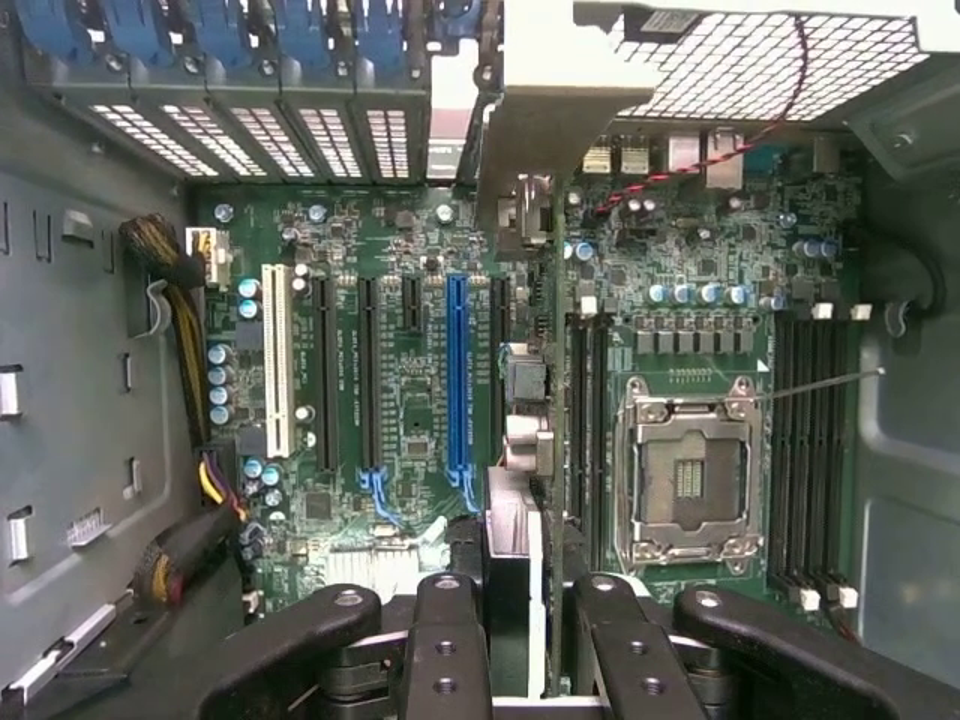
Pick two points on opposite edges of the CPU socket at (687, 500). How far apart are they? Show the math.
Real size ≈ 8.3 cm
Edge pixels: (687, 396), (687, 561)
Size in the image = 561 − 396 = 165 px
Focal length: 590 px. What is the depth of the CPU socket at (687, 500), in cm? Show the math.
Depth = focal length × real size / size in the image = 590 × 8.3 / 165 = 29.7 cm
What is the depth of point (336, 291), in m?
0.274
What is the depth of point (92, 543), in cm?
18.9
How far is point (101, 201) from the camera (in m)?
0.197
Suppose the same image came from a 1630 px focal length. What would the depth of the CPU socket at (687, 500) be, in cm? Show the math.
Depth = focal length × real size / size in the image = 1630 × 8.3 / 165 = 82.0 cm
